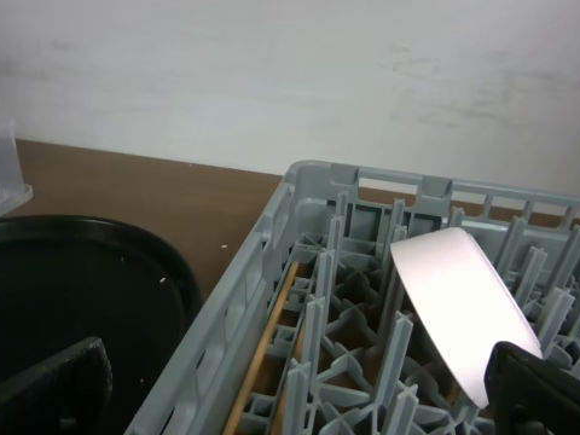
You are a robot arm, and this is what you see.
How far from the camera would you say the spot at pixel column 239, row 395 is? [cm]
26.0 cm
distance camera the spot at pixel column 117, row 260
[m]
0.416 m
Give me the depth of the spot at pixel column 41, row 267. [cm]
39.9 cm
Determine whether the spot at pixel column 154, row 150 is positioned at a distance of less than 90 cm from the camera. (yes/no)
yes
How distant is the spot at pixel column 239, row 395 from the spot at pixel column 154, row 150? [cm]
52.5 cm
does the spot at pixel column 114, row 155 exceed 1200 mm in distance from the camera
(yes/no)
no
